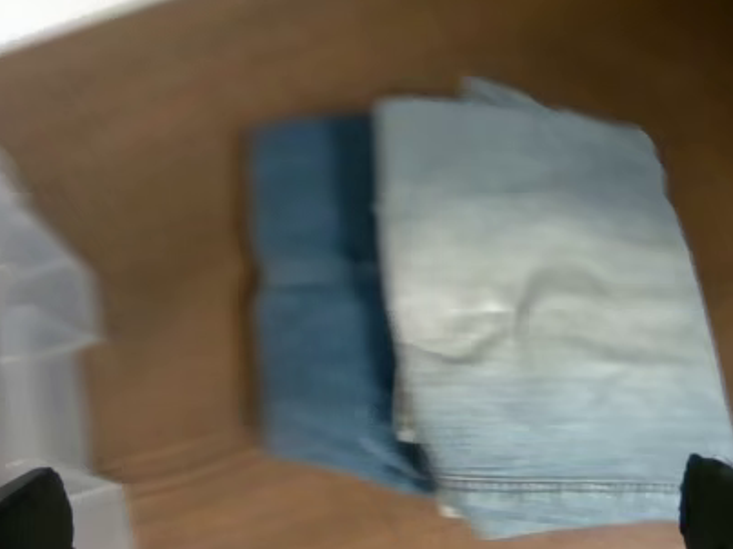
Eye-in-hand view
Between the spot at column 493, row 55 and the spot at column 435, row 355, what's the distance in cm? 28.2 cm
Distance of the spot at column 624, row 295 from the lens in cm? 33.5 cm
Is the spot at column 493, row 55 nearer to the camera than the spot at column 370, row 402, or the other way round? The spot at column 370, row 402
Distance of the spot at column 151, row 204 from the lens in cm? 45.2 cm
Of the spot at column 110, row 397 and the spot at column 119, row 55, which has the smaller depth? The spot at column 110, row 397
What is the true 3D distance from the spot at column 119, row 55 to the spot at column 151, row 204 in cm? 15.5 cm
I want to know how far the spot at column 435, row 355 is from the camera. I need it in cm. 31.2 cm
